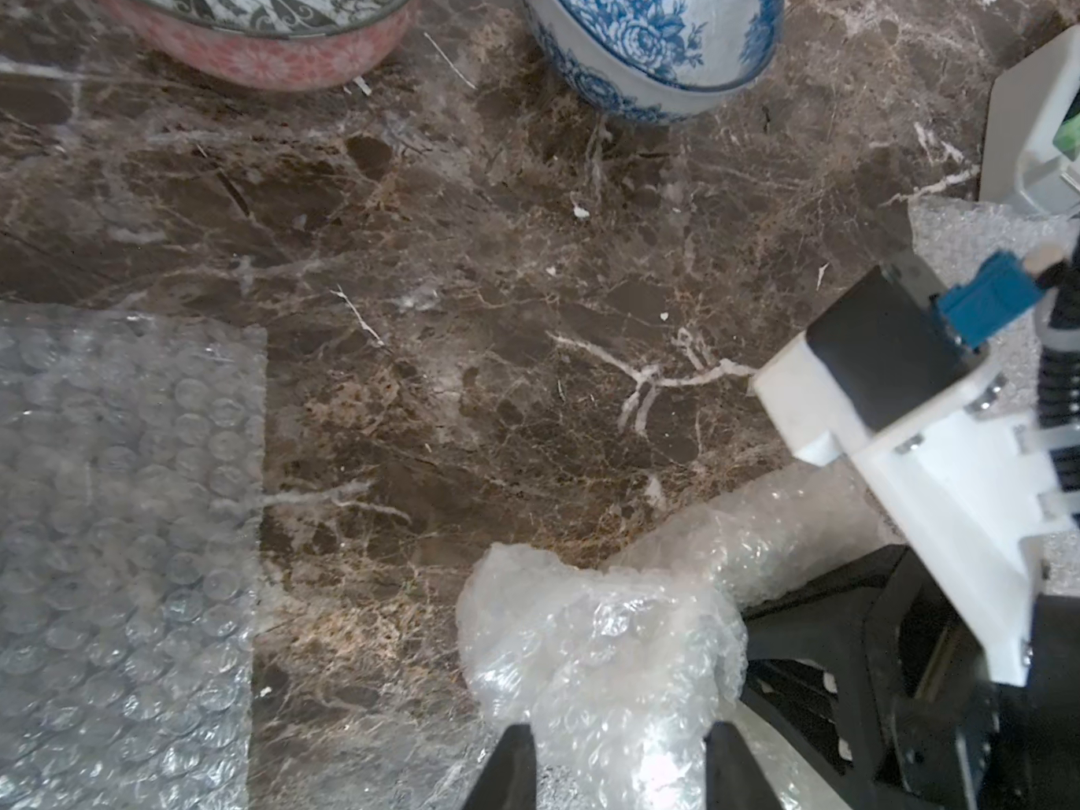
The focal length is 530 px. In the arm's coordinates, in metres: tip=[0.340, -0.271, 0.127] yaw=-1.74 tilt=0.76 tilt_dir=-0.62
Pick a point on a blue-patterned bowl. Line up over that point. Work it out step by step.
Blue-patterned bowl: pixel (654, 49)
Going straight down, the gripper lands at: (501, 659)
Gap right in the picture ~ 0.057 m
Gap up in the picture ~ 0.255 m
Picture right, in the arm's axes = (cos(yaw), sin(yaw)) = (cos(-1.74), sin(-1.74)) = (-0.168, -0.986)
Picture up, in the arm's axes = (-sin(yaw), cos(yaw)) = (0.986, -0.168)
Move = gap right * picture right + gap up * picture up = 0.057 * (-0.168, -0.986) + 0.255 * (0.986, -0.168) = (0.242, -0.099) m
Target = tip + move = (0.340, -0.271) + (0.242, -0.099) = (0.582, -0.370) m
Length of the move = sqrt(0.242**2 + (-0.099)**2) = 0.261 m
Lined up already (within 0.02 m)? 0.261 >= 0.02, so no
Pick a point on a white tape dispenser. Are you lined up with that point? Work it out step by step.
White tape dispenser: pixel (1055, 130)
Going straight down, the gripper lands at: (501, 659)
Gap right in the picture ~ 0.320 m
Gap up in the picture ~ 0.280 m
Picture right, in the arm's axes = (cos(yaw), sin(yaw)) = (cos(-1.74), sin(-1.74)) = (-0.168, -0.986)
Picture up, in the arm's axes = (-sin(yaw), cos(yaw)) = (0.986, -0.168)
Move = gap right * picture right + gap up * picture up = 0.320 * (-0.168, -0.986) + 0.280 * (0.986, -0.168) = (0.222, -0.363) m
Target = tip + move = (0.340, -0.271) + (0.222, -0.363) = (0.562, -0.634) m
Length of the move = sqrt(0.222**2 + (-0.363)**2) = 0.426 m
Lined up (within 0.02 m)? 0.426 >= 0.02, so no
